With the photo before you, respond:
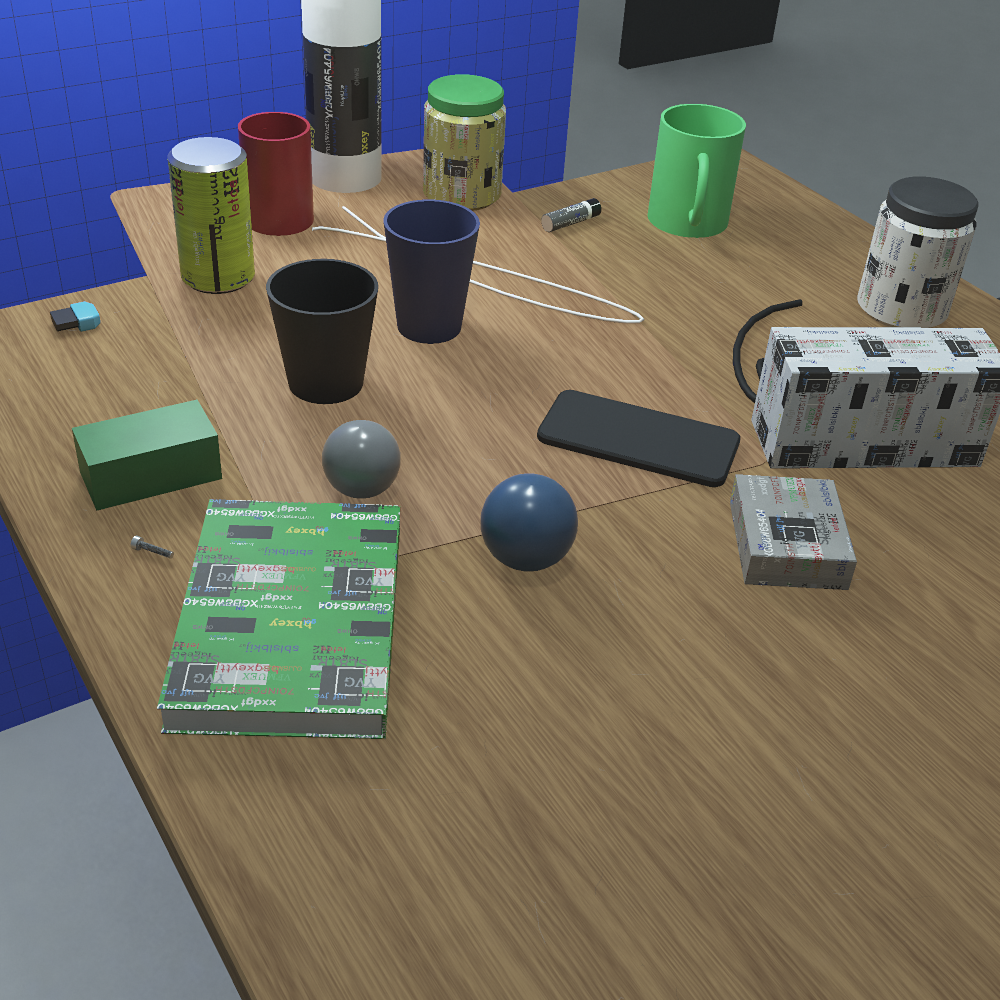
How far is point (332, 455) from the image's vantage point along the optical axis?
0.918 meters

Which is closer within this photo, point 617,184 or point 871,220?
point 617,184

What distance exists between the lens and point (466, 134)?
1258 mm

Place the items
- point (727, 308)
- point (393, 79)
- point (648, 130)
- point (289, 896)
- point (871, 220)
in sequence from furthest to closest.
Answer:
point (648, 130)
point (871, 220)
point (393, 79)
point (727, 308)
point (289, 896)

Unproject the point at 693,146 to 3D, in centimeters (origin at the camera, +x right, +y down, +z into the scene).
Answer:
(18.4, -33.7, 124.1)

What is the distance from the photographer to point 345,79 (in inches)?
49.56

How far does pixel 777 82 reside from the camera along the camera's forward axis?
3962 mm

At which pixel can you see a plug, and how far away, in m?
[76,317], 1.101 m

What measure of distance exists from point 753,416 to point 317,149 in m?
0.550

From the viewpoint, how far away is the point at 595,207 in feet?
4.287

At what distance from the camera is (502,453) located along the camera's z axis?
39.42 inches

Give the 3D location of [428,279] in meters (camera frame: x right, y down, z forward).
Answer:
(-0.059, -0.181, 1.070)

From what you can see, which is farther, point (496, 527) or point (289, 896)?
point (496, 527)

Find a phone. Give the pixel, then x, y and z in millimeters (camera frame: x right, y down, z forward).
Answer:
(640, 437), at (109, -49, 1013)

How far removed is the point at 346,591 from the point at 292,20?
89.0 centimetres

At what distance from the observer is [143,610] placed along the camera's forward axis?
0.849 metres

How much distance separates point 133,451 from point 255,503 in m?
0.095

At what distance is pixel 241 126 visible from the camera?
1.219 metres

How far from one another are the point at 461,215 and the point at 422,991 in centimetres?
66.3
